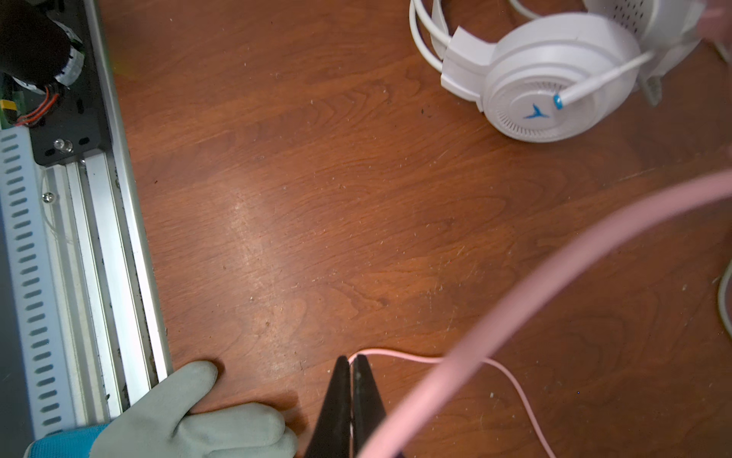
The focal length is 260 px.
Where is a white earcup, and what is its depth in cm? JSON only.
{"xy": [562, 48], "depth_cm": 16.2}
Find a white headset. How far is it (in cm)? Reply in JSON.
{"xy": [545, 81], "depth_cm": 17.5}
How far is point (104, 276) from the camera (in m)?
0.254
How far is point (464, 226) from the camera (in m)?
0.245
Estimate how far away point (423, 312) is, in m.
0.238
